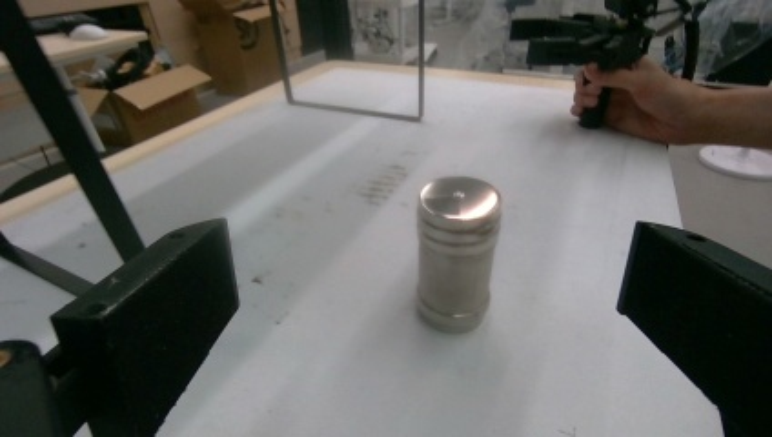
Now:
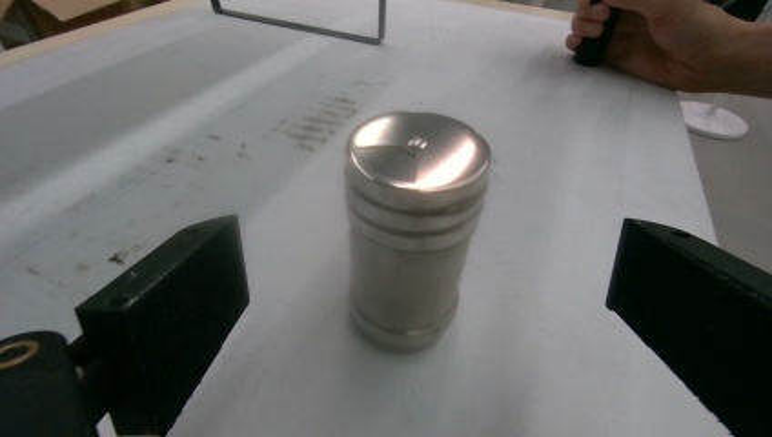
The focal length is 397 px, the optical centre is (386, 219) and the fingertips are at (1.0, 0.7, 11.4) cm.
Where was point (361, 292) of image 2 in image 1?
[425, 287]
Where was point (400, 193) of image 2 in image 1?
[451, 220]
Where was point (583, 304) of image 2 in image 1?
[582, 302]
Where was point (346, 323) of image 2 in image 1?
[414, 314]
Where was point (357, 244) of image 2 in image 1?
[424, 255]
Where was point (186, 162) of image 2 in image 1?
[289, 216]
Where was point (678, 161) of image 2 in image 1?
[663, 200]
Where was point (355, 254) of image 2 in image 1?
[422, 262]
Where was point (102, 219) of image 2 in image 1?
[242, 256]
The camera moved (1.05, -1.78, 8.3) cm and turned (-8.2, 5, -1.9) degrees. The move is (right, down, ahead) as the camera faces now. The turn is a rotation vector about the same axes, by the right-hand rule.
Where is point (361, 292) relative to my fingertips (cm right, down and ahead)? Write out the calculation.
In image 1: (425, 287)
Lens distortion: small
Without the rotation = (425, 287) rotated by (8.2, -5, 1.9) degrees = (389, 230)
Disparity in y = 230 - 292 = -62 px
Pixels from centre = 230 - 219 = 11 px
Depth = (focal length * move down - pixels from centre * move ahead) / disparity = (397 * (-1.78) - 11 * 8.3) / (-62) = (-706.66 - 91.3) / (-62) = -797.96 / (-62) = 12.9 cm
Right of the camera = (x - centre x) * depth / focal length = (361 - 386) * 12.9 / 397 = -0.8 cm
Down from the camera = (y - centre y) * depth / focal length = (292 - 219) * 12.9 / 397 = 2.4 cm
From the fingertips = (right, down, depth) - fingertips = (-0.8, 2.4, 12.9) - (1.0, 0.7, 11.4) = (-1.8, 1.7, 1.5) cm
Between the fingers? no
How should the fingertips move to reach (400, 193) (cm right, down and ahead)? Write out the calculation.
In image 1: (451, 220)
Lens distortion: small
Without the rotation = (451, 220) rotated by (8.2, -5, 1.9) degrees = (417, 165)
Disparity in y = 165 - 193 = -28 px
Pixels from centre = 165 - 219 = -54 px
Depth = (focal length * move down - pixels from centre * move ahead) / disparity = (397 * (-1.78) - (-54) * 8.3) / (-28) = (-706.66 - (-448.2)) / (-28) = -258.46 / (-28) = 9.2 cm
Right of the camera = (x - centre x) * depth / focal length = (400 - 386) * 9.2 / 397 = 0.3 cm
Down from the camera = (y - centre y) * depth / focal length = (193 - 219) * 9.2 / 397 = -0.6 cm
From the fingertips = (right, down, depth) - fingertips = (0.3, -0.6, 9.2) - (1.0, 0.7, 11.4) = (-0.7, -1.3, -2.2) cm
Between the fingers? no
